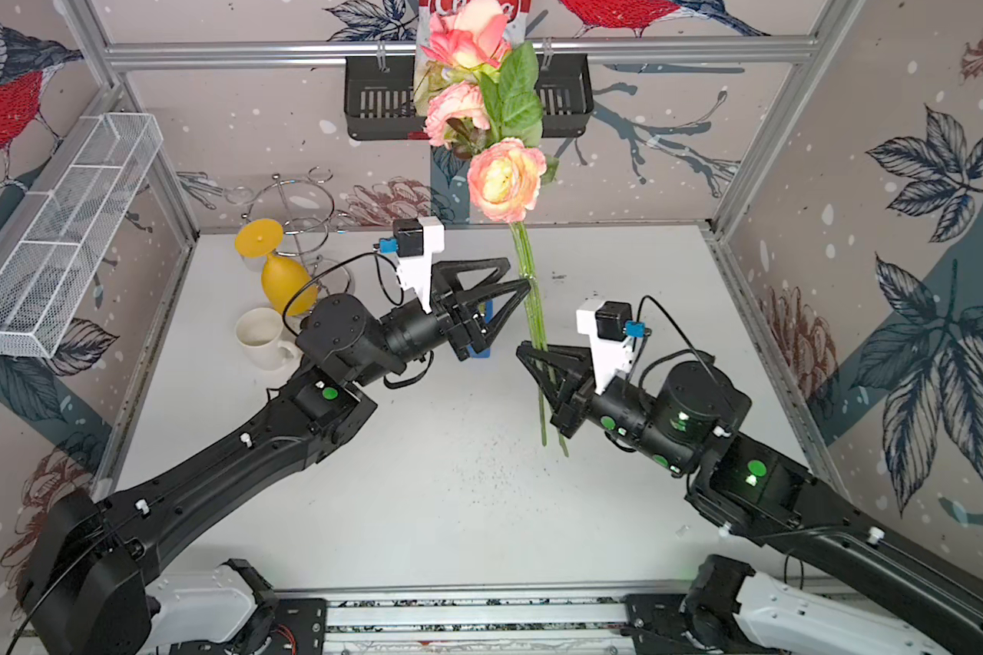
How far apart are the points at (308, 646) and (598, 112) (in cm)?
100.1
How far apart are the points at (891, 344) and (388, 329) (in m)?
0.749
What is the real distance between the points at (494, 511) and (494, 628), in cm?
15.2
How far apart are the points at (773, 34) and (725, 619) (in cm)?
89.4
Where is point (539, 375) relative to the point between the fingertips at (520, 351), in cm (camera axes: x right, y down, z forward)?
1.9, 2.6, -1.5
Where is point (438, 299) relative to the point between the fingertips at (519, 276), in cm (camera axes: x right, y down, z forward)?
-8.8, 2.4, -2.9
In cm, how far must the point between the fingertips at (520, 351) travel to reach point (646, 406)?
14.6
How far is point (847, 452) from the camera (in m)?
0.910
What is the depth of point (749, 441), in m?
0.536
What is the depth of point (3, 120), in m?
0.762
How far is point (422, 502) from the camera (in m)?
0.855
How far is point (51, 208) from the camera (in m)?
0.781
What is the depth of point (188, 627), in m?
0.553
